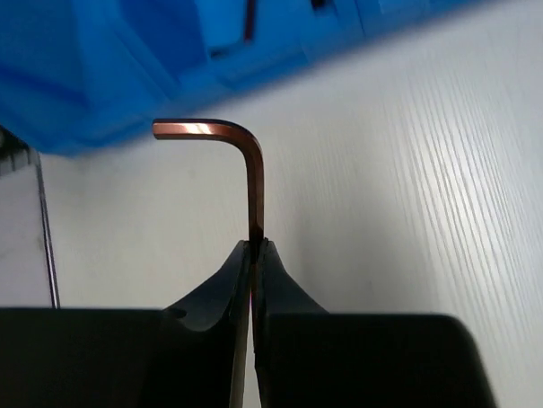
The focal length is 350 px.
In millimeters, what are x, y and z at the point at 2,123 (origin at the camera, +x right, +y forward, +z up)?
(-234, 303, 70)

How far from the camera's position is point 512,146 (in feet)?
0.781

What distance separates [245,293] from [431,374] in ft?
0.294

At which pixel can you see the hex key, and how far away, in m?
(256, 182), 0.124 m

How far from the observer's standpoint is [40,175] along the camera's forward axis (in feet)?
1.351

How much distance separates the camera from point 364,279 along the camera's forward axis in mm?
270

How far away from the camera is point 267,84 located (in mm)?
282

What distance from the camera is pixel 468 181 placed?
247 millimetres

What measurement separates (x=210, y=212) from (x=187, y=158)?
0.189 ft

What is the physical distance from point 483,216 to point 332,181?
11.0cm

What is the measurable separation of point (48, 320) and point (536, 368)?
0.292 m

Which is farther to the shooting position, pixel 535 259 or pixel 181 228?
pixel 181 228

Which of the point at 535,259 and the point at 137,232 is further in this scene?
the point at 137,232

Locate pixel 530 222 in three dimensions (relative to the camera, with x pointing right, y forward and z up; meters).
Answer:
(0.174, 0.232, -0.012)

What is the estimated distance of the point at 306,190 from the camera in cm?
29.1

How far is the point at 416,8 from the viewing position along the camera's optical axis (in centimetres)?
22.0

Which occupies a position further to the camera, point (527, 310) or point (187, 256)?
point (187, 256)

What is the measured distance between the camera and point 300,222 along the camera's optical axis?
0.958 ft
